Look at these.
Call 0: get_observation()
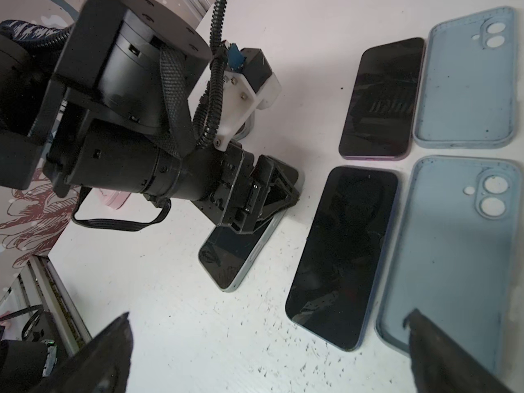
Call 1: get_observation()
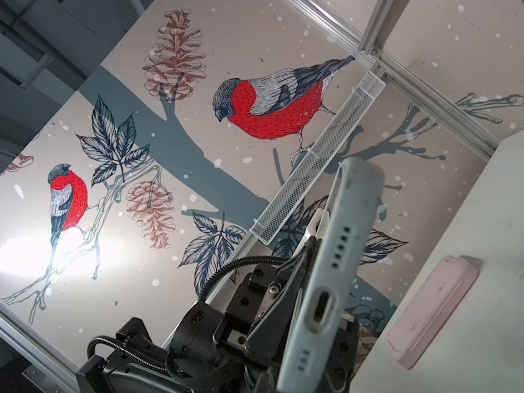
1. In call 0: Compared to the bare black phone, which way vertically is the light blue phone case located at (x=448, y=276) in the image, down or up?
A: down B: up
A
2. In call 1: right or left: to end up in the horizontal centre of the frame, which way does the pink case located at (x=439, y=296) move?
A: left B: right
A
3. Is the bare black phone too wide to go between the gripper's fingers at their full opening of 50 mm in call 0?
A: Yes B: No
A
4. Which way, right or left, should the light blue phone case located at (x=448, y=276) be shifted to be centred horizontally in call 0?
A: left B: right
A
